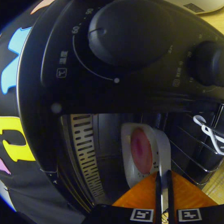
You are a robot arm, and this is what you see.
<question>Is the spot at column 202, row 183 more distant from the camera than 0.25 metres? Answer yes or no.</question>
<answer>no</answer>
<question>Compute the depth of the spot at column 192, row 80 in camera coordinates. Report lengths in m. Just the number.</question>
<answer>0.071</answer>
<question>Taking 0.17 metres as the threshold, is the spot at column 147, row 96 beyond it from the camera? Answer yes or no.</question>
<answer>no</answer>
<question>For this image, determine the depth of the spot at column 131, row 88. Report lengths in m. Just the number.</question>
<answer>0.069</answer>
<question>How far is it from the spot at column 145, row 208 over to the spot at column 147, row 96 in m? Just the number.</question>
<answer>0.087</answer>
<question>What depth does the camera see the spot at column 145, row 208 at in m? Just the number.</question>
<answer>0.066</answer>
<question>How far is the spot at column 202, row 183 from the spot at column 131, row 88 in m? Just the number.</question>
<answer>0.154</answer>
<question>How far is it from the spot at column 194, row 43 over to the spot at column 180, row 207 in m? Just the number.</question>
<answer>0.127</answer>
